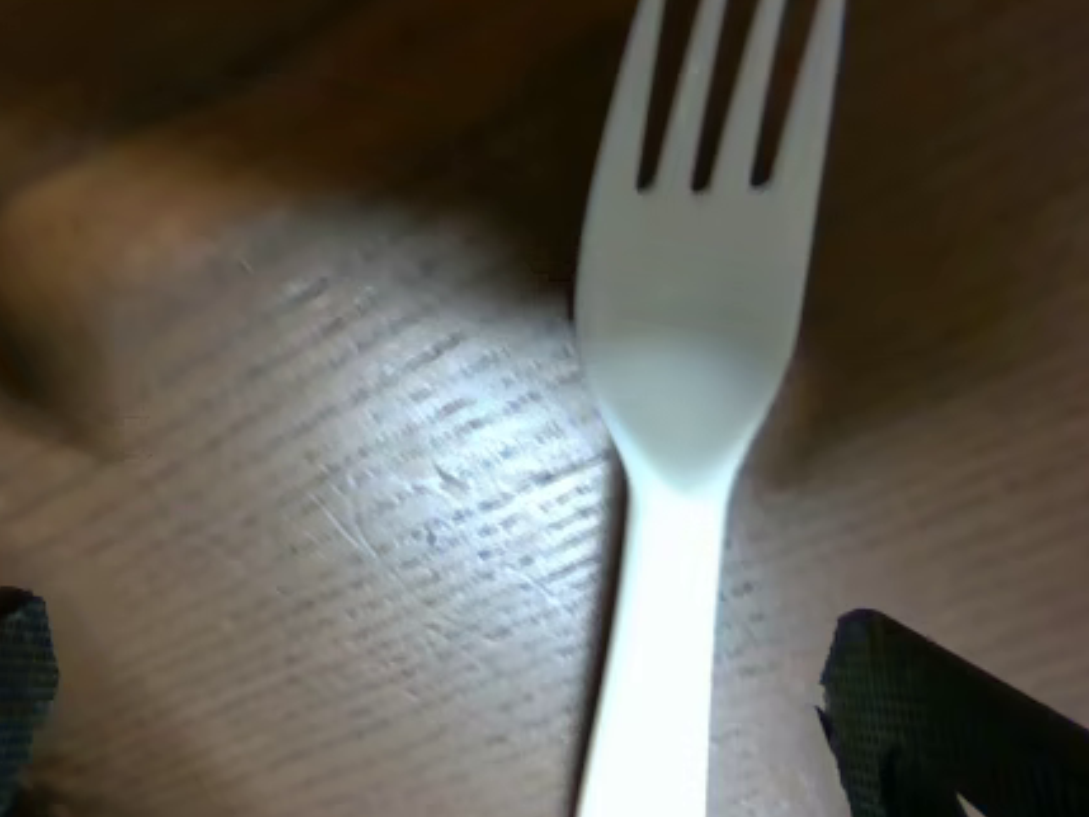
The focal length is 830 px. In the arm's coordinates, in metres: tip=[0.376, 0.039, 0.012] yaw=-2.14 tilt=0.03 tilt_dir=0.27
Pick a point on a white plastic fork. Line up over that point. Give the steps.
White plastic fork: at (689, 290)
Going straight down, the gripper lands at: (435, 539)
Gap right in the picture ≈ 0.030 m
Gap up in the picture ≈ 0.038 m
Picture right, in the arm's axes = (cos(yaw), sin(yaw)) = (cos(-2.14), sin(-2.14)) = (-0.539, -0.842)
Picture up, in the arm's axes = (-sin(yaw), cos(yaw)) = (0.842, -0.539)
Move = gap right * picture right + gap up * picture up = 0.030 * (-0.539, -0.842) + 0.038 * (0.842, -0.539) = (0.016, -0.046) m
New position = tip + move = (0.376, 0.039) + (0.016, -0.046) = (0.392, -0.007) m
Length of the move = sqrt(0.016^2 + (-0.046)^2) = 0.049 m
Lined up before the move (within 0.02 m)? 0.049 >= 0.02, so no
